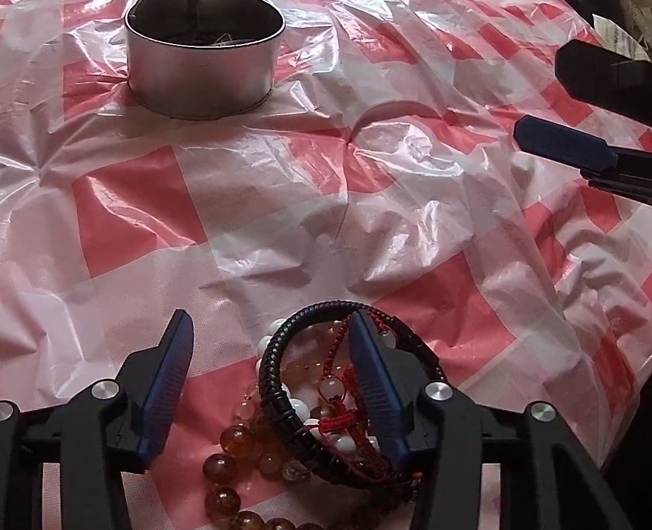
The surface at x=260, y=340 is at a depth of 14 cm.
The segment joining the red-and-white checked plastic sheet at pixel x=126, y=207 and the round metal tin at pixel x=205, y=74 has a length of 8 cm.
The distance from the camera to the red-and-white checked plastic sheet at pixel x=126, y=207 is 15 cm.
